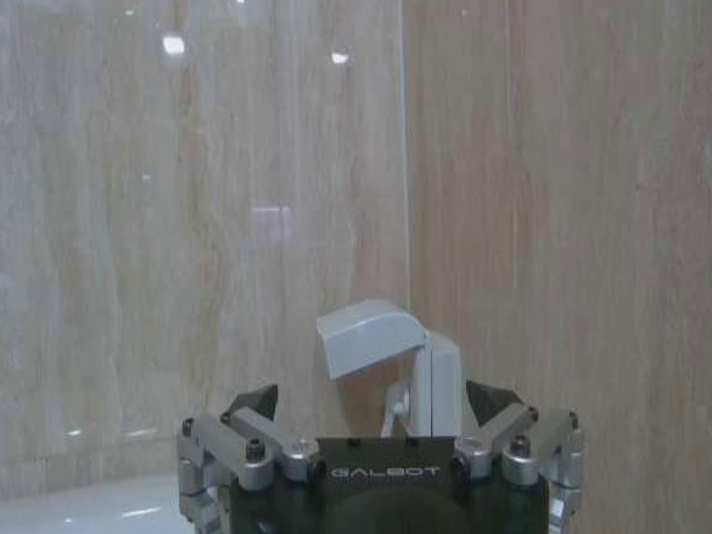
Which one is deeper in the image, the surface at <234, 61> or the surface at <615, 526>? surface at <234, 61>
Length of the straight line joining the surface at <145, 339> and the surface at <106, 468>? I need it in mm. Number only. 111
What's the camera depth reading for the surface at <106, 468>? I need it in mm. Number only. 414
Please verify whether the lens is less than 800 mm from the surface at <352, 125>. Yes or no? yes
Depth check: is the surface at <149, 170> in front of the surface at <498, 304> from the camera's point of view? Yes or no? no
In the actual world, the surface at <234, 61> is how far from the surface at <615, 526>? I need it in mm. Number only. 471
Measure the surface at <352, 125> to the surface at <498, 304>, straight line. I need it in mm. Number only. 241
